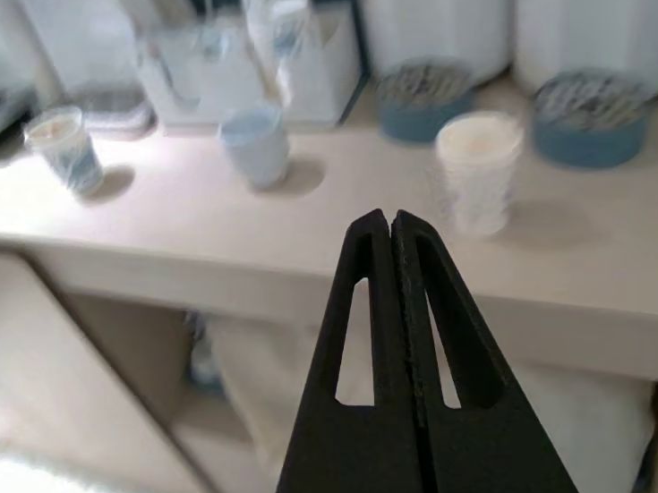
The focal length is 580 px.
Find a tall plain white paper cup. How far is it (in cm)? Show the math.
Pixel: (481, 137)
Opposite edges: (480, 112), (480, 235)
Span in pixels = 235 - 112 = 123 px
True span ~ 11.8 cm
Depth = focal length * true span / span in pixels = 580 * 11.8 / 123 = 55.6 cm
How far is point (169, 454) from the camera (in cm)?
113.6
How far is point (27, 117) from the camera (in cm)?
97.6
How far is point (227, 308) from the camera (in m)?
0.701
